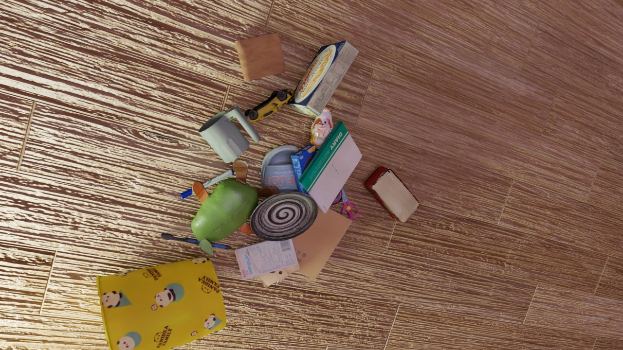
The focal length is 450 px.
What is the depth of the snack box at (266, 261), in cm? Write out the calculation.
Opposite edges: (238, 265), (294, 249)
Physical size ≈ 15.8 cm
Apparent size = sqrt((294 - 238)^2 + (265 - 249)^2) = 58 px
Depth = focal length * physical size / apparent size = 450 * 15.8 / 58 = 122.6 cm
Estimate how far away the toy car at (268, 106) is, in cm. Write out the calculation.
Opposite edges: (248, 120), (290, 90)
Physical size ≈ 13.0 cm
Apparent size = sqrt((290 - 248)^2 + (120 - 90)^2) = 52 px
Depth = focal length * physical size / apparent size = 450 * 13.0 / 52 = 112.5 cm
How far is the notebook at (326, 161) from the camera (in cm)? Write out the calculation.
Opposite edges: (339, 120), (324, 212)
Physical size ≈ 24.9 cm
Apparent size = sqrt((339 - 324)^2 + (212 - 120)^2) = 93 px
Depth = focal length * physical size / apparent size = 450 * 24.9 / 93 = 120.5 cm
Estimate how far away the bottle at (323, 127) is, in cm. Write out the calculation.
Opposite edges: (330, 110), (310, 142)
Physical size ≈ 10.3 cm
Apparent size = sqrt((330 - 310)^2 + (142 - 110)^2) = 38 px
Depth = focal length * physical size / apparent size = 450 * 10.3 / 38 = 122.0 cm
